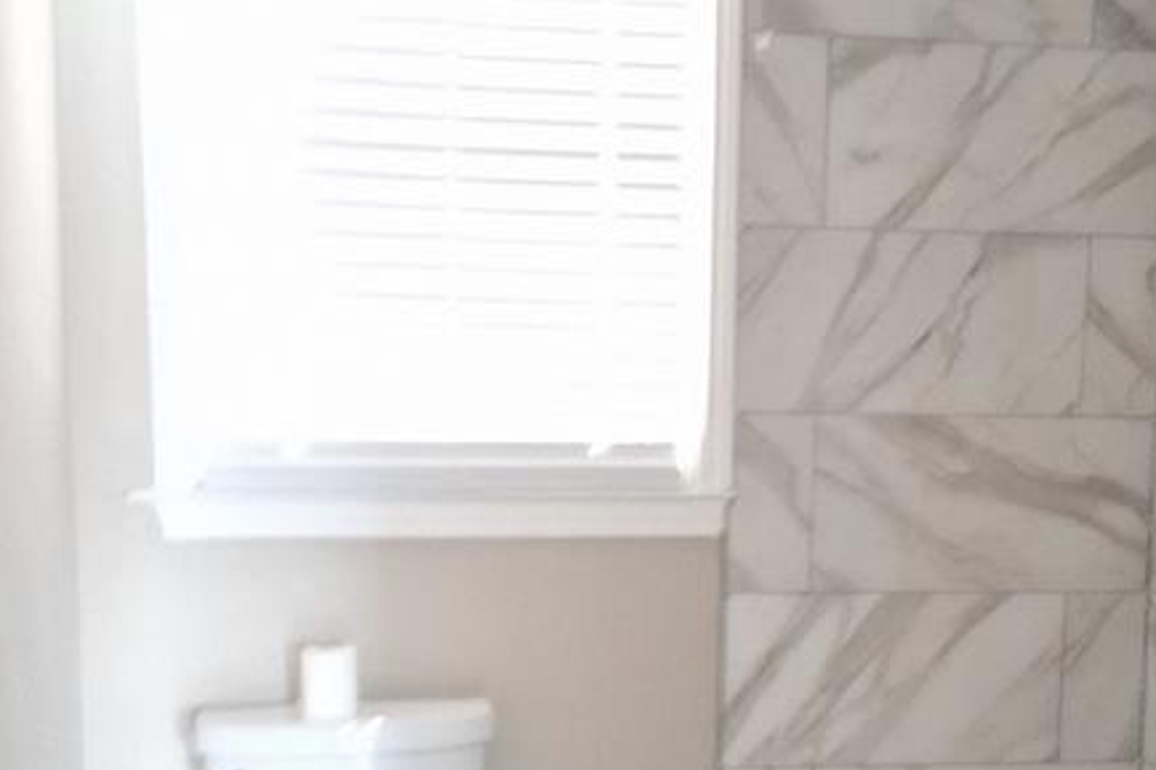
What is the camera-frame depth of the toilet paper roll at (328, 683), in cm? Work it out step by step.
Edge pixels: (328, 642), (328, 723)
True size across the line of sight: about 12.5 cm
Apparent size = 723 - 642 = 81 px
Focal length: about 1650 px
Depth = focal length * true size / apparent size = 1650 * 12.5 / 81 = 254.6 cm
